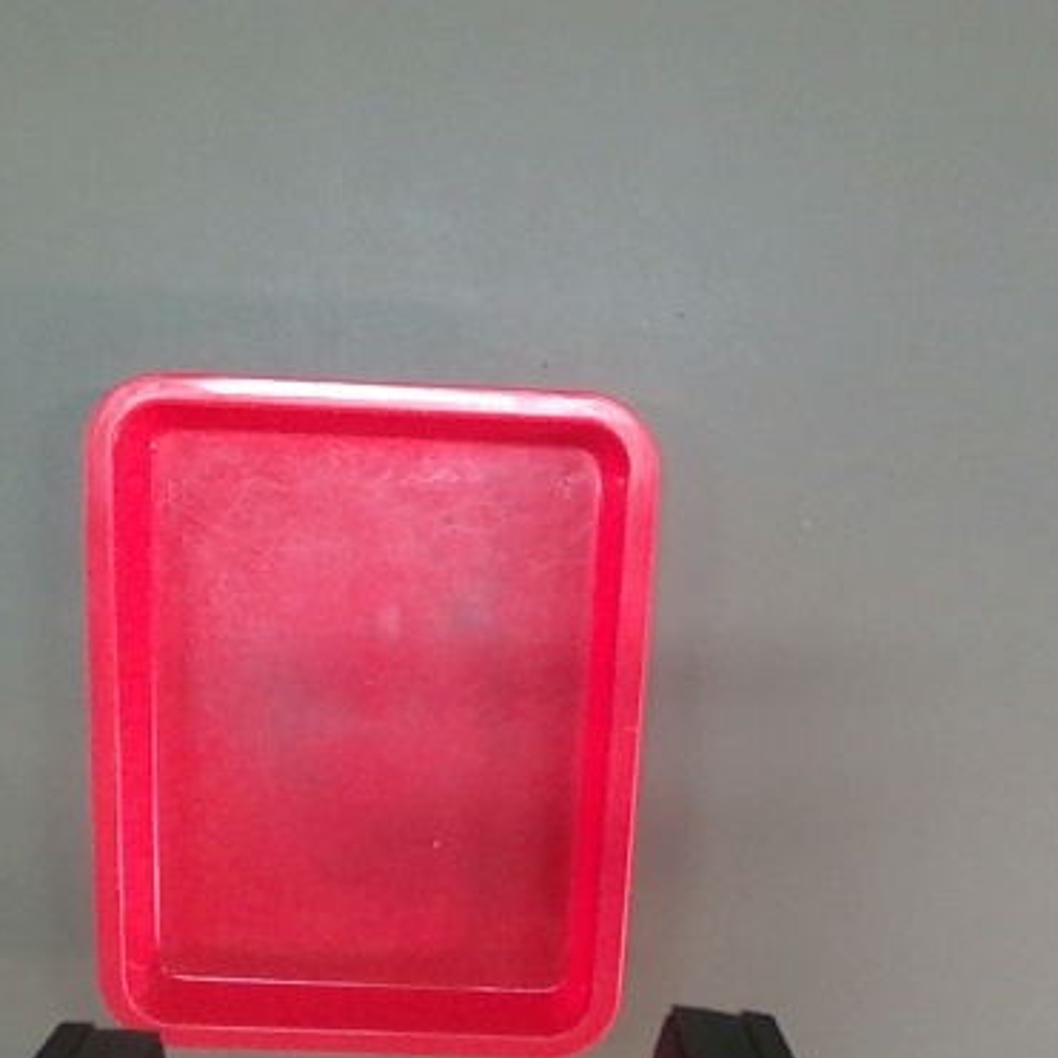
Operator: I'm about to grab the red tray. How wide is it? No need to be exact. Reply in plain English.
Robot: About 0.26 metres across.
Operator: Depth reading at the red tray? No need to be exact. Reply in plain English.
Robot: Its depth is about 0.55 metres.
